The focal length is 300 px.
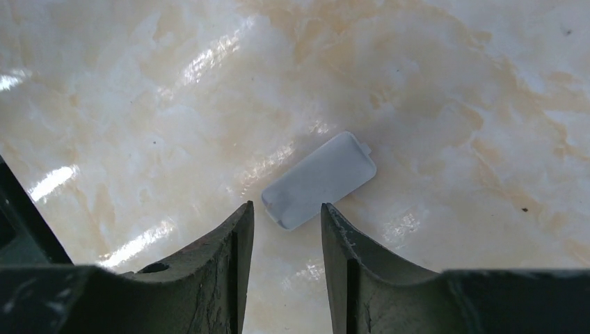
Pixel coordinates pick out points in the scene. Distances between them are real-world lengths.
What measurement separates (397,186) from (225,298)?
4.04 inches

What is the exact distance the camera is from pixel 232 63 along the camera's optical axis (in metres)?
0.156

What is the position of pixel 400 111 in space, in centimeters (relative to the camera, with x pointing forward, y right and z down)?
(14.6, 5.1, -2.8)

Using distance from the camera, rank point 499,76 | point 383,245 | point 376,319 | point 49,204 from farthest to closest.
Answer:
point 49,204 → point 383,245 → point 499,76 → point 376,319

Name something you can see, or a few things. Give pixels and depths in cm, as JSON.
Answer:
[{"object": "probable battery cover", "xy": [321, 179], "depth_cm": 15.7}]

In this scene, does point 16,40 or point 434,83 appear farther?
point 16,40

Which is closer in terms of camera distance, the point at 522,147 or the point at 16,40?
the point at 522,147

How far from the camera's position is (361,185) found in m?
0.155

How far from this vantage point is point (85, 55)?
170 mm

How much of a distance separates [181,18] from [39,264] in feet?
0.612

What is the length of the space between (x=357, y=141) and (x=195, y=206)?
0.099 meters

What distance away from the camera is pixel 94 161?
0.182m

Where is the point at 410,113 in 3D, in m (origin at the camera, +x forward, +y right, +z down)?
(0.145, 0.056, -0.027)

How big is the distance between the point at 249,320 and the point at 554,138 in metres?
0.186

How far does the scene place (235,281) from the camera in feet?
0.314

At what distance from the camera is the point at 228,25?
0.503 feet

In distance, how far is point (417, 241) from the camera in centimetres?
15.5

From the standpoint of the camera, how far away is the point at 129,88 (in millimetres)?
169
